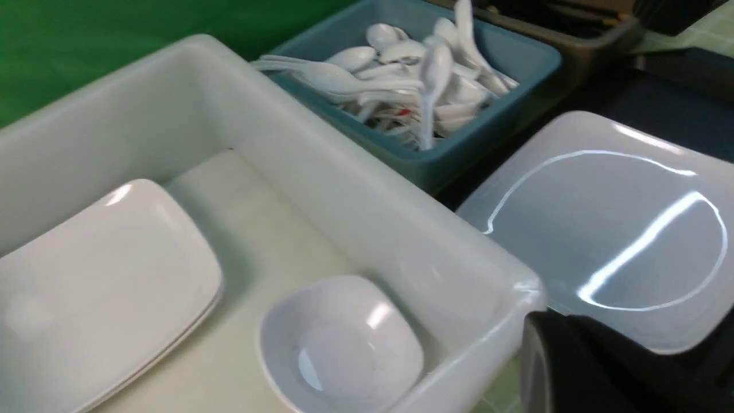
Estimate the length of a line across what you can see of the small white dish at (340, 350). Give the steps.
Actual size: about 12.6 cm
Edges: (275, 389), (401, 316)
Apparent size = sqrt((401 - 275)^2 + (389 - 316)^2) = 146 px
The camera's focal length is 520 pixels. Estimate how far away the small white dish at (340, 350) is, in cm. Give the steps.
Depth = focal length * actual size / apparent size = 520 * 12.6 / 146 = 44.9 cm
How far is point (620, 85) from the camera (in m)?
0.644
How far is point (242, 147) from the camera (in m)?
0.641
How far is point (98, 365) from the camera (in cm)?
47.4
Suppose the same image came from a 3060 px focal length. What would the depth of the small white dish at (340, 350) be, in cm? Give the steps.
Depth = focal length * actual size / apparent size = 3060 * 12.6 / 146 = 264.1 cm
